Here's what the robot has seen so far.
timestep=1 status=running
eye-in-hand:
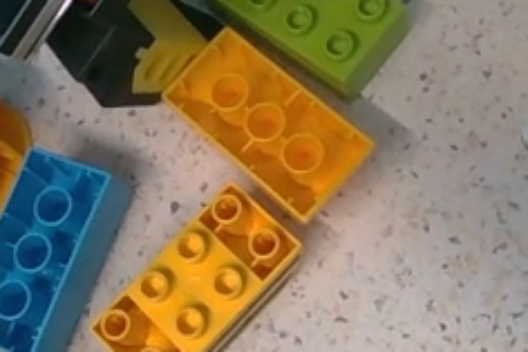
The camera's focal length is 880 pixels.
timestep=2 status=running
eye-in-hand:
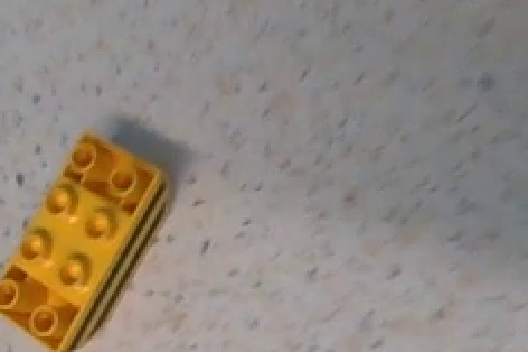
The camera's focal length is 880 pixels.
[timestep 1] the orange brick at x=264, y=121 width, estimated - 30 mm
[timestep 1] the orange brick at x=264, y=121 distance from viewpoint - 273 mm
